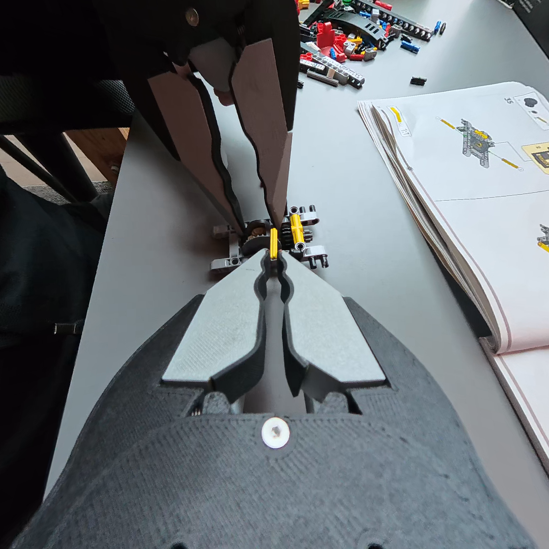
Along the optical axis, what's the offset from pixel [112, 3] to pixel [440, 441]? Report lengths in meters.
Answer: -0.054
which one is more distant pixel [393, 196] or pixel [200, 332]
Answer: pixel [393, 196]
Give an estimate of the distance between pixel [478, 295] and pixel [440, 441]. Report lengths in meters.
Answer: 0.145
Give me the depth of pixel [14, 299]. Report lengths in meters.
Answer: 0.160
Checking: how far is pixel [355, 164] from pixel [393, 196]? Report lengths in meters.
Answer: 0.048
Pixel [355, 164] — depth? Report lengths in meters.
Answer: 0.221
